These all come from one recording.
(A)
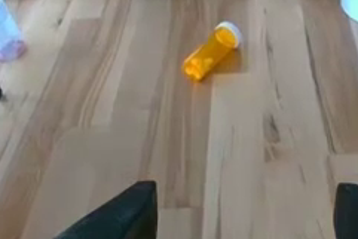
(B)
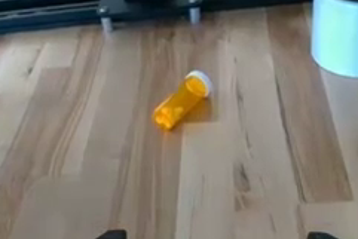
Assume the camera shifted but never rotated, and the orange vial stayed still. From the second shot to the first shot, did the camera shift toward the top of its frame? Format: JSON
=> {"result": "no"}
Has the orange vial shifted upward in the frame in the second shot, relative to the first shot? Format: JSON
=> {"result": "no"}
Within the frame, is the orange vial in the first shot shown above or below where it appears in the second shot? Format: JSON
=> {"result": "above"}
